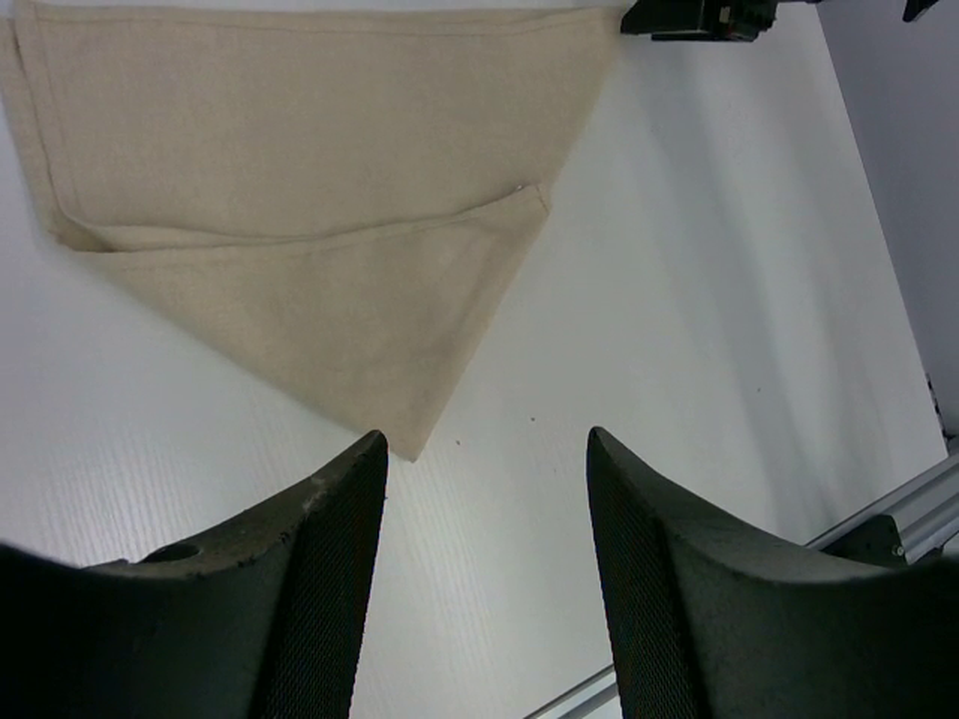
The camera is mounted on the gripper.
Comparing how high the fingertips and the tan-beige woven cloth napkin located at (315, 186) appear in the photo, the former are lower.
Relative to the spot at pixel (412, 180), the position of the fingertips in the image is lower.
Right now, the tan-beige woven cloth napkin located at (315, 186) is 0.315 metres from the gripper tips.
